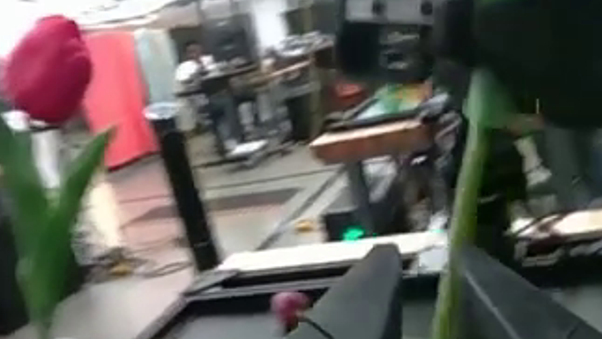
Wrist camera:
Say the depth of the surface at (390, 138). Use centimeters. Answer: 168.3 centimeters.
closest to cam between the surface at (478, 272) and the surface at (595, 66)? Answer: The surface at (478, 272).
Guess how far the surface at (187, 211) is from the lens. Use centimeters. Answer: 280.0 centimeters.
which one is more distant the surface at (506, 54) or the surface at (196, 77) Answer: The surface at (196, 77).
